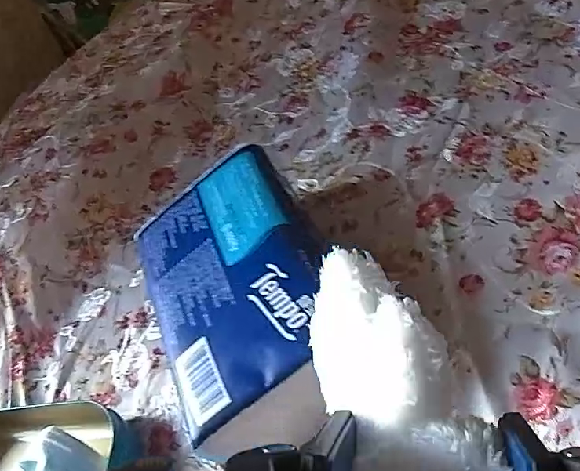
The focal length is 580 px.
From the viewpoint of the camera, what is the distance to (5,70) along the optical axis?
2.359ft

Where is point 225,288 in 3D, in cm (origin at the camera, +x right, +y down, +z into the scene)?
(-3.1, 2.5, 28.2)

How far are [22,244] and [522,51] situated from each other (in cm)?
41.9

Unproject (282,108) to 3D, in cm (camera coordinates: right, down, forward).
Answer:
(-0.9, -10.4, 47.9)

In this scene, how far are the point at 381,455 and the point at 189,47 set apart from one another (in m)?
0.51

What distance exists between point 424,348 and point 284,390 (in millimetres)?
127

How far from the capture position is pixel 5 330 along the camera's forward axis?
1.539 ft

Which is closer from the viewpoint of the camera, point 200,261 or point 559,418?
point 559,418

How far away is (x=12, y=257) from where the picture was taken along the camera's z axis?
0.46 metres

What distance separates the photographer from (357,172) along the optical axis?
37.6 centimetres

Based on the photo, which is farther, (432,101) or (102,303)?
(102,303)

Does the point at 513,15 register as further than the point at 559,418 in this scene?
Yes

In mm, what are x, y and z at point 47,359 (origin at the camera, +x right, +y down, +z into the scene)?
(-199, 93, 435)

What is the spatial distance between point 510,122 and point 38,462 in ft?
1.17

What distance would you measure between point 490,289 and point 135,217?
12.09 inches

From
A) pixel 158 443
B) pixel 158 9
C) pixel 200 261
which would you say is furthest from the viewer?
pixel 158 9

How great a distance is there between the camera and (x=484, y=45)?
410mm

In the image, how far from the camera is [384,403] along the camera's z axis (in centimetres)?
12.6

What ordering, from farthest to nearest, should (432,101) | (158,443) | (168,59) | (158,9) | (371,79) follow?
1. (158,9)
2. (168,59)
3. (371,79)
4. (432,101)
5. (158,443)

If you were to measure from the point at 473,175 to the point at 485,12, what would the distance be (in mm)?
195

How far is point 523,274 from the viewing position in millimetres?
267

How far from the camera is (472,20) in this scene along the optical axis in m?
0.44

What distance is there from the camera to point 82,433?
35.9 cm
